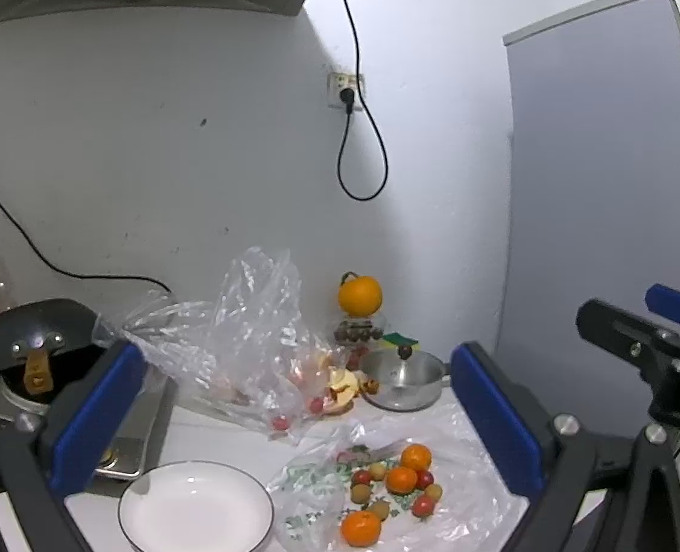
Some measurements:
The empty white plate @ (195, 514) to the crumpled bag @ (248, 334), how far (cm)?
~27.4 cm
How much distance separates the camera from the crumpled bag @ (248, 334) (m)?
~0.531 m
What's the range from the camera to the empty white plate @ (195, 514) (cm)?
~34.7 cm
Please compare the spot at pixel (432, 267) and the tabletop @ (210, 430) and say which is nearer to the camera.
the tabletop @ (210, 430)
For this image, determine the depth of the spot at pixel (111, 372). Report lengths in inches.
~3.5 in
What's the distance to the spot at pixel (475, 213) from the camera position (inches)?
~39.5 in
